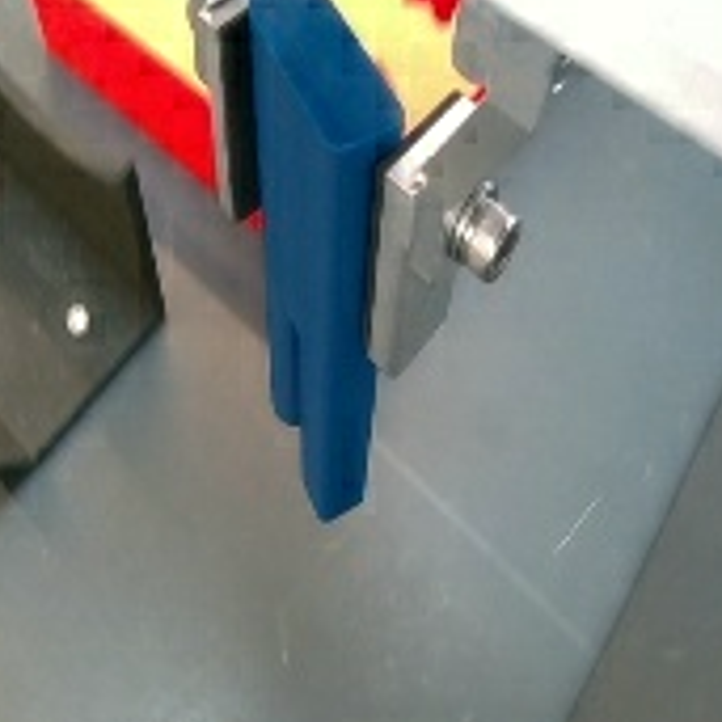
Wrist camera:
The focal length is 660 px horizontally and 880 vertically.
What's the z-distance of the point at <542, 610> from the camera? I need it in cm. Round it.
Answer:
Maybe 26 cm.
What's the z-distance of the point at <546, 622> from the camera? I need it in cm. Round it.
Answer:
Maybe 26 cm.
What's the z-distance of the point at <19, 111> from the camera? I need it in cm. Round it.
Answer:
Maybe 27 cm.
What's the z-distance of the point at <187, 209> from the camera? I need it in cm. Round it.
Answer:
Maybe 33 cm.
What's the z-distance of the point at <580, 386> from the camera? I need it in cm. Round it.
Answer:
Maybe 30 cm.
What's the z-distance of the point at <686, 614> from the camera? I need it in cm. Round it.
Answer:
Maybe 24 cm.
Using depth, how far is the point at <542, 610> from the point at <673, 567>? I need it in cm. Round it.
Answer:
5 cm or so.
